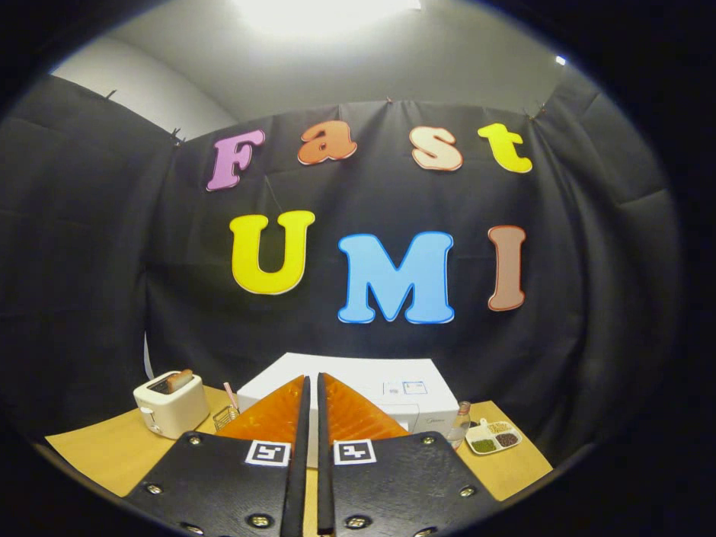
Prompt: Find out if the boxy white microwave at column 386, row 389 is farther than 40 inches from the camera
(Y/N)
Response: N

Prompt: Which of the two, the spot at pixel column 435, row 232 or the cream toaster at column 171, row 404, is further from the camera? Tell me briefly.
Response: the spot at pixel column 435, row 232

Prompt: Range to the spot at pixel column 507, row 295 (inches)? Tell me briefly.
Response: The camera is 26.2 inches from the spot at pixel column 507, row 295.

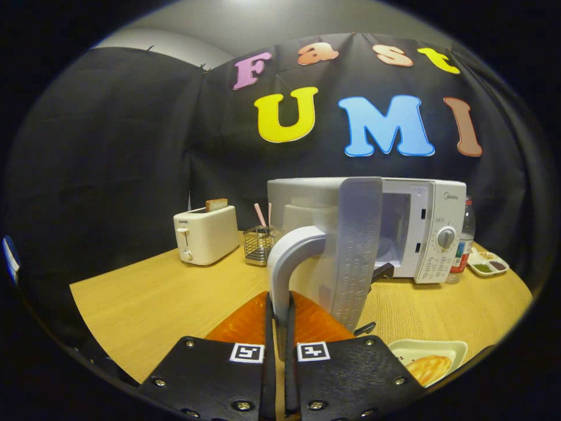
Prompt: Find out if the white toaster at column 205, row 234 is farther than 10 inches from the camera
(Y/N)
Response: Y

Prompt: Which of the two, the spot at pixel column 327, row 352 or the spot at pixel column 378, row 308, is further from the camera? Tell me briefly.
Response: the spot at pixel column 378, row 308

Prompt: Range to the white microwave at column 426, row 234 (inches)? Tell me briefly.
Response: The camera is 11.1 inches from the white microwave at column 426, row 234.

